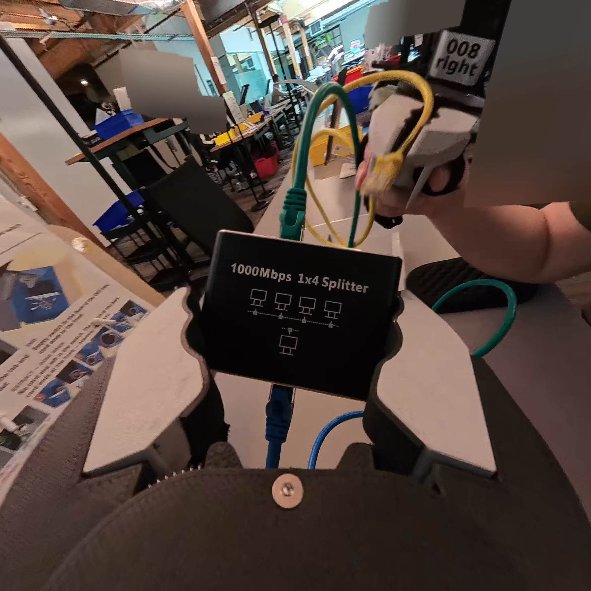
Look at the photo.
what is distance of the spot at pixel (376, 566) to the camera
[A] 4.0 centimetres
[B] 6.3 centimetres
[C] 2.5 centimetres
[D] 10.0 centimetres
A

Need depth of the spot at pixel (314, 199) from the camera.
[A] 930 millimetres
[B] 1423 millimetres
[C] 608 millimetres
A

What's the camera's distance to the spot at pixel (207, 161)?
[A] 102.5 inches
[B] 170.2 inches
B

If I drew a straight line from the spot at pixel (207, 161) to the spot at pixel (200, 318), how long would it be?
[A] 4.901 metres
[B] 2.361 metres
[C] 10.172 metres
A

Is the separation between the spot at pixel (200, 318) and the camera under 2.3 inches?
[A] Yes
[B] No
B

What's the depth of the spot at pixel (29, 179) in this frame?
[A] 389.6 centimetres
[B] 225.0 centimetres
B

